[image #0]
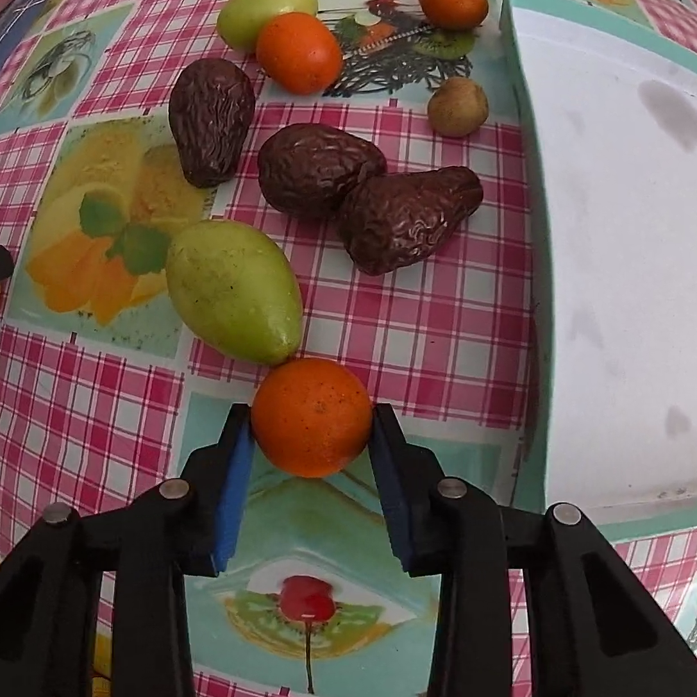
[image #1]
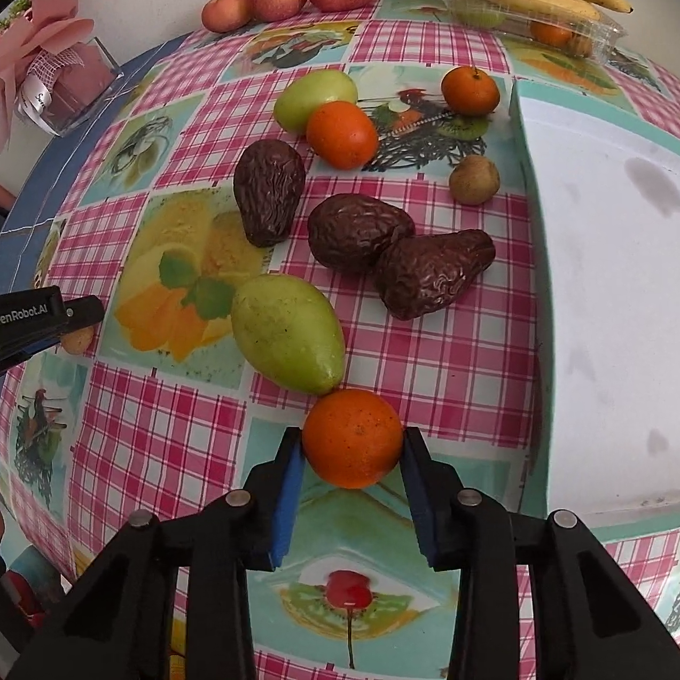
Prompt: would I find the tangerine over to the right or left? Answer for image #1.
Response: right

